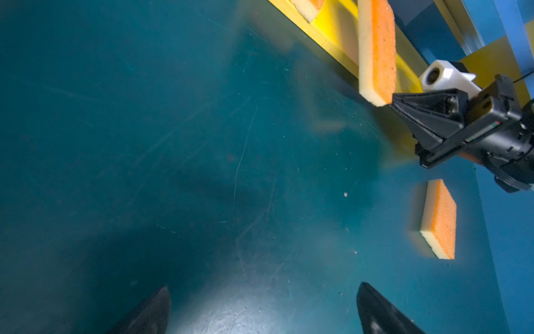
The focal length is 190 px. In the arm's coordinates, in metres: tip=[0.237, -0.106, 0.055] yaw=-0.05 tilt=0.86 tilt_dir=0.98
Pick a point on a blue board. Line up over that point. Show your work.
Blue board: at (203, 167)
Spot straight below the gripper: (227, 272)
Gap right in the image ~ -0.022 m
Gap up in the image ~ 0.069 m
Image right, in the arm's axes = (cos(yaw), sin(yaw)) = (cos(-0.05), sin(-0.05)) = (0.999, -0.050)
Image up, in the arm's axes = (-sin(yaw), cos(yaw)) = (0.050, 0.999)
Move = gap right * image right + gap up * image up = -0.022 * (0.999, -0.050) + 0.069 * (0.050, 0.999) = (-0.019, 0.070) m
Goal = tip + move = (0.237, -0.106) + (-0.019, 0.070) = (0.218, -0.036) m
Length of the move = sqrt((-0.019)**2 + 0.070**2) = 0.073 m
Already lined up (within 0.02 m)? 0.073 >= 0.02, so no
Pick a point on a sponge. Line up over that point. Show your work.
Sponge: at (438, 224)
Spot straight below the gripper: (227, 272)
Gap right in the image ~ 0.345 m
Gap up in the image ~ 0.035 m
Image right, in the arm's axes = (cos(yaw), sin(yaw)) = (cos(-0.05), sin(-0.05)) = (0.999, -0.050)
Image up, in the arm's axes = (-sin(yaw), cos(yaw)) = (0.050, 0.999)
Move = gap right * image right + gap up * image up = 0.345 * (0.999, -0.050) + 0.035 * (0.050, 0.999) = (0.346, 0.018) m
Goal = tip + move = (0.237, -0.106) + (0.346, 0.018) = (0.583, -0.088) m
Length of the move = sqrt(0.346**2 + 0.018**2) = 0.346 m
Already lined up (within 0.02 m)? 0.346 >= 0.02, so no
